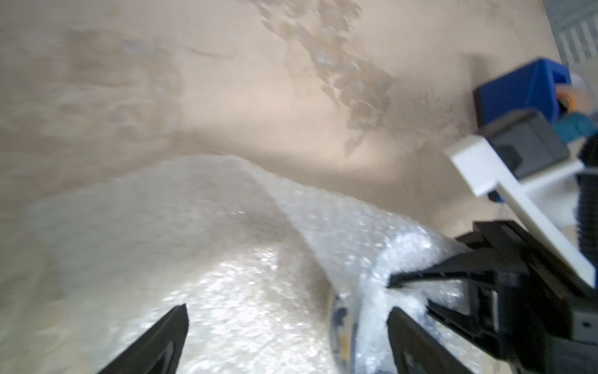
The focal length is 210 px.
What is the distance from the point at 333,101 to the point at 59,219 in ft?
0.724

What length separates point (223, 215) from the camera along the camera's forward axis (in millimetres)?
160

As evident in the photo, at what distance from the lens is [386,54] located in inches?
9.04

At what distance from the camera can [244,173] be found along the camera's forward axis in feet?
0.552

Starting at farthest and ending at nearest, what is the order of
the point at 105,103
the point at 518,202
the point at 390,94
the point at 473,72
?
1. the point at 473,72
2. the point at 390,94
3. the point at 105,103
4. the point at 518,202

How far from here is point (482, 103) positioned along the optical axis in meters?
0.271

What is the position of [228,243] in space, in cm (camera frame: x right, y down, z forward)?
(-4.8, 4.4, 16.0)

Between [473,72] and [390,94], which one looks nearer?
[390,94]

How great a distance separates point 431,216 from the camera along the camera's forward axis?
0.746 feet

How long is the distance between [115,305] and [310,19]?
0.268 meters

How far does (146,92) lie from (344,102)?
0.167 m

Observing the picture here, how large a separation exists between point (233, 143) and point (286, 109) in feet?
0.183

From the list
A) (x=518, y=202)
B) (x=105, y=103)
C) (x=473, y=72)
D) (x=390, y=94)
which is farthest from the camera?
(x=473, y=72)

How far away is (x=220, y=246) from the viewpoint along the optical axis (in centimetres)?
15.8

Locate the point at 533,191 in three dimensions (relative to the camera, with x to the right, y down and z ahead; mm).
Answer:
(140, 5, 121)

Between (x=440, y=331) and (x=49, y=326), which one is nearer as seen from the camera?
(x=49, y=326)

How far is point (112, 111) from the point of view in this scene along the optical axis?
0.145 metres

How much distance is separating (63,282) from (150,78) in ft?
0.451

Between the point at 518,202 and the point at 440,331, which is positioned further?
the point at 440,331

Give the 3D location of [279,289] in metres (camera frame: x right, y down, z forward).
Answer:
(-0.010, 0.080, 0.168)

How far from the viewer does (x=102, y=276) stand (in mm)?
135

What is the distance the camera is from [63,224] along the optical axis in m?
0.131

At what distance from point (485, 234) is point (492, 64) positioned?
277 millimetres
